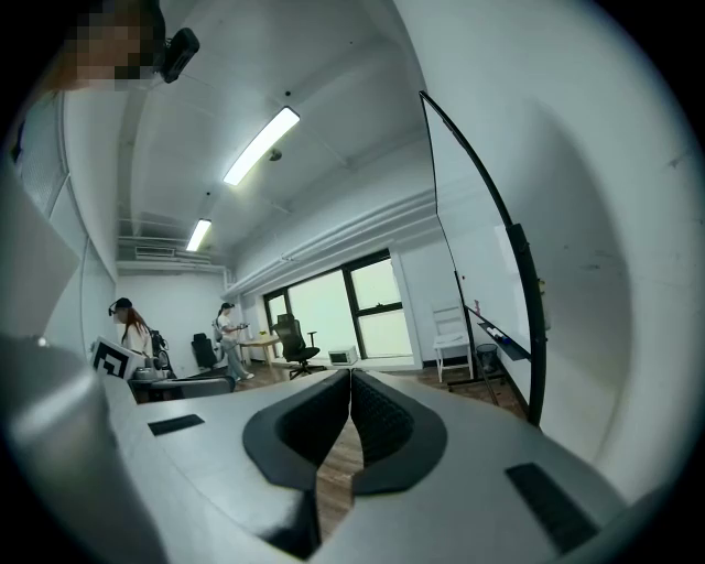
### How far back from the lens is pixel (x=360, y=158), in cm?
235.7 cm.

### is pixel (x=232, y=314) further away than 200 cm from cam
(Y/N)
Y.

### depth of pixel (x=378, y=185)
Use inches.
86.8 in.

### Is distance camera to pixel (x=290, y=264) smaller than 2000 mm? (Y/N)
N.

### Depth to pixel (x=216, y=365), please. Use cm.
328.4 cm.

